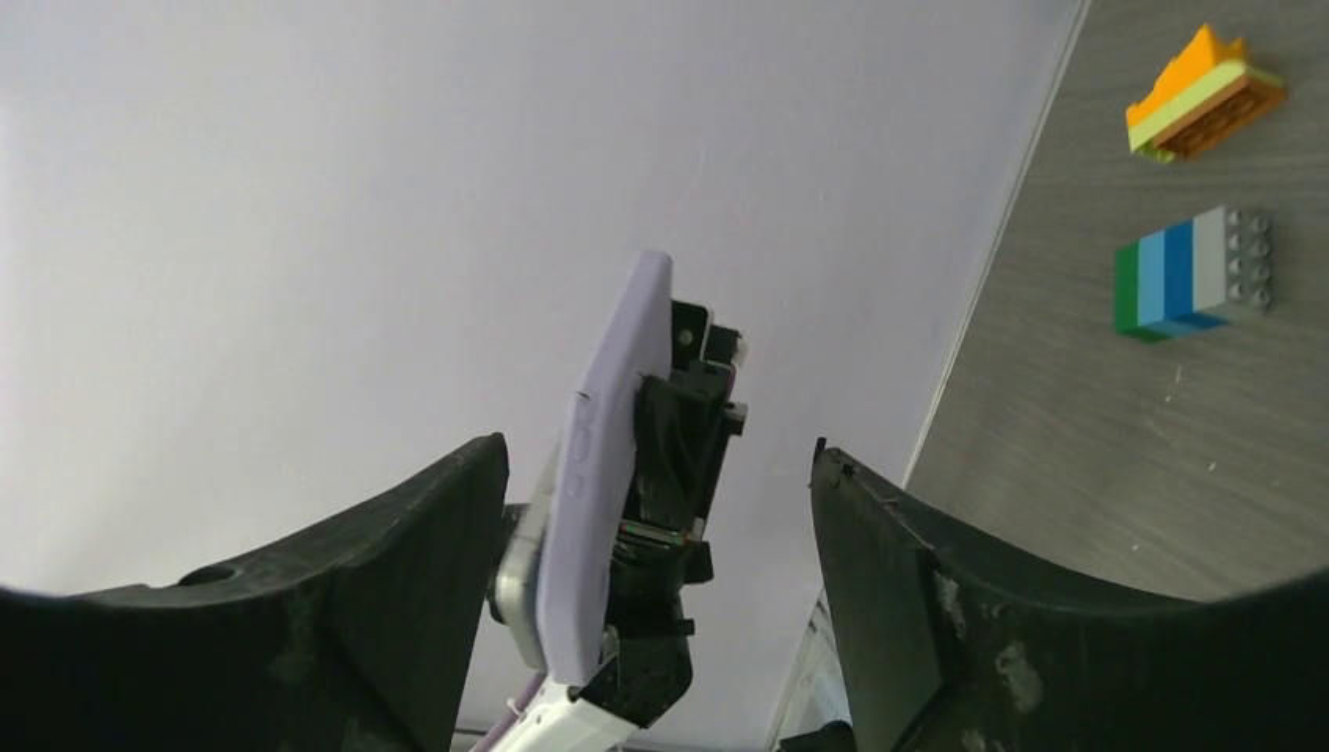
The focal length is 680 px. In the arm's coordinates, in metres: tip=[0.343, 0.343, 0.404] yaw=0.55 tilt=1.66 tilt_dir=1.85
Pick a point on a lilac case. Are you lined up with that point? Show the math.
Lilac case: pixel (597, 455)
Going straight down, the gripper lands: right of the image
Error right in the image ≈ -0.037 m
Error up in the image ≈ 0.038 m
Image right, in the arm's axes = (cos(yaw), sin(yaw)) = (cos(0.55), sin(0.55)) = (0.853, 0.523)
Image up, in the arm's axes = (-sin(yaw), cos(yaw)) = (-0.523, 0.853)
Move = error right · image right + error up · image up = -0.037 · (0.853, 0.523) + 0.038 · (-0.523, 0.853) = (-0.051, 0.013) m
New position = tip + move = (0.343, 0.343) + (-0.051, 0.013) = (0.292, 0.356) m
Distance to move = √((-0.051)² + 0.013²) = 0.053 m
Lined up (within 0.02 m)? 0.053 ≥ 0.02, so no
